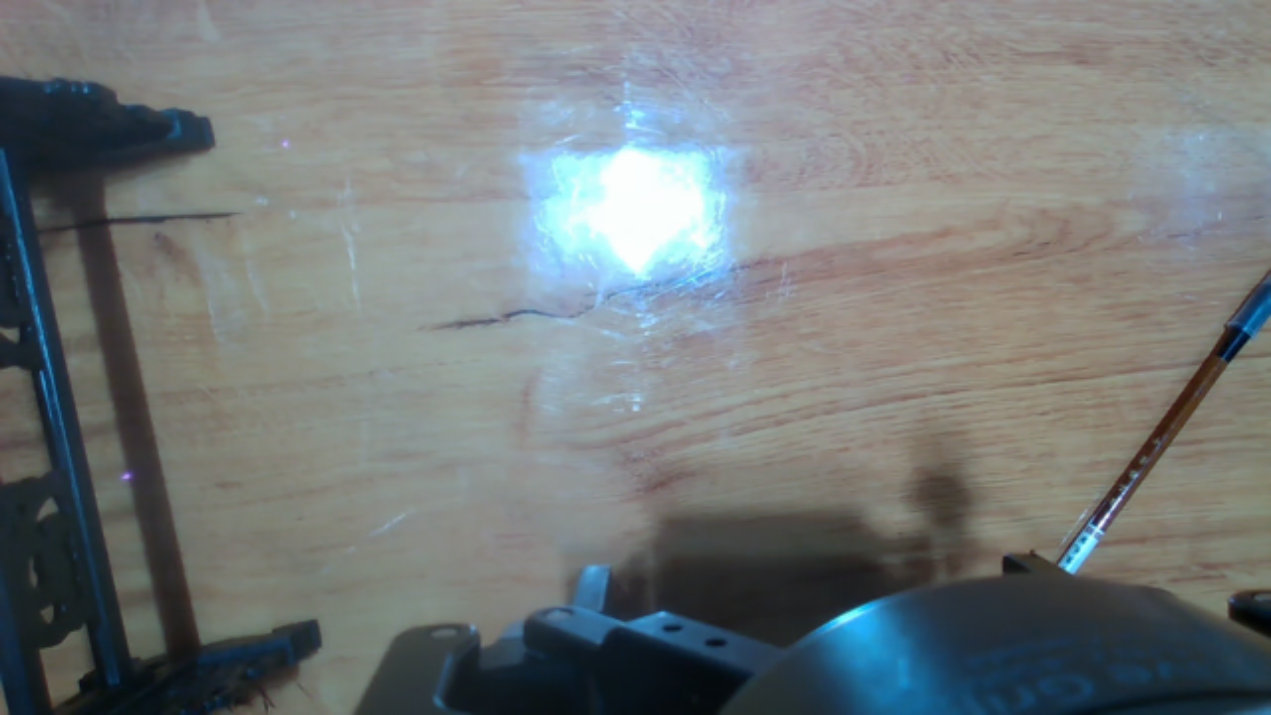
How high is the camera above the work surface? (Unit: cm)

about 42 cm

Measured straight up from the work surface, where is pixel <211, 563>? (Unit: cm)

about 0 cm

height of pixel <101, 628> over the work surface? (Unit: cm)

about 7 cm

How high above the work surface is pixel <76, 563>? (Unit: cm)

about 8 cm

